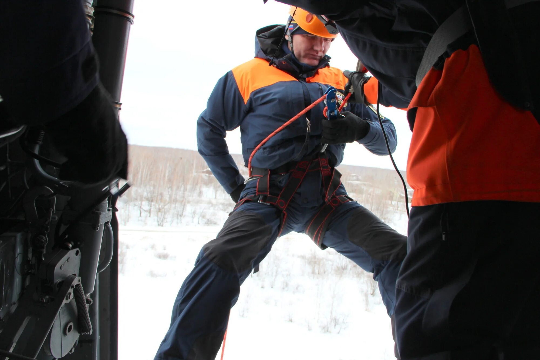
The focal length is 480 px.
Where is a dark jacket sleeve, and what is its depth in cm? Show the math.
Position in the image: (216, 131)
Endpoints: (225, 190), (227, 72)
Size in the image = √((227 − 225)² + (190 − 72)²) = 118 px
Real size ≈ 57.7 cm
Depth = focal length × real size ÷ size in the image = 480 × 57.7 ÷ 118 = 234.7 cm
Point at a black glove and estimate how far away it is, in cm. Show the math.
Position in the image: (90, 140)
Endpoints: (85, 98), (95, 182)
Size in the image = √((95 − 85)² + (182 − 98)²) = 85 px
Real size ≈ 18.4 cm
Depth = focal length × real size ÷ size in the image = 480 × 18.4 ÷ 85 = 103.9 cm
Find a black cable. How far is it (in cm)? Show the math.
Position in the image: (387, 147)
Endpoints: (379, 83), (408, 216)
Size in the image = √((408 − 379)² + (216 − 83)²) = 136 px
Real size ≈ 44.2 cm
Depth = focal length × real size ÷ size in the image = 480 × 44.2 ÷ 136 = 156.0 cm
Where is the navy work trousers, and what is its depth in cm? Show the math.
Position in the image: (250, 251)
Endpoints: (172, 312), (381, 221)
Size in the image = √((381 − 172)² + (312 − 221)²) = 228 px
Real size ≈ 86.7 cm
Depth = focal length × real size ÷ size in the image = 480 × 86.7 ÷ 228 = 182.5 cm
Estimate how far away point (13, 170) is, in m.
1.355
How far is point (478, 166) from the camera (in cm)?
109.3
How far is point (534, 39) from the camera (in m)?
1.106
